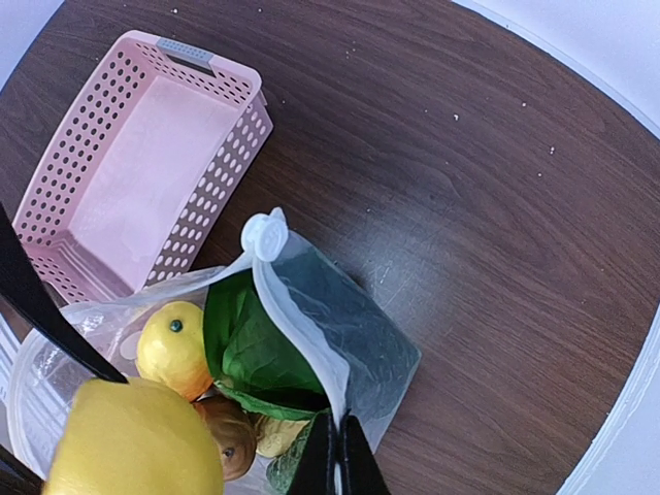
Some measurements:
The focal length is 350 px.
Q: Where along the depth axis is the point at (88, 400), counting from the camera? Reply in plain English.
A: Along the camera's viewing axis, the point at (88, 400) is 8.3 centimetres out.
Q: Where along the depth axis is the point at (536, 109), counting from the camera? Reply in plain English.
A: Along the camera's viewing axis, the point at (536, 109) is 32.4 centimetres out.
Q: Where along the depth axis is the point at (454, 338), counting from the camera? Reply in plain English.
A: Along the camera's viewing axis, the point at (454, 338) is 30.5 centimetres out.
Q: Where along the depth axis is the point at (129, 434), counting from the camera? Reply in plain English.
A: Along the camera's viewing axis, the point at (129, 434) is 7.9 centimetres out.
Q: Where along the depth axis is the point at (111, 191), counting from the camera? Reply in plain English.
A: Along the camera's viewing axis, the point at (111, 191) is 35.5 centimetres out.
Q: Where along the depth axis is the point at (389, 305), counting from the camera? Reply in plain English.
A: Along the camera's viewing axis, the point at (389, 305) is 31.4 centimetres out.
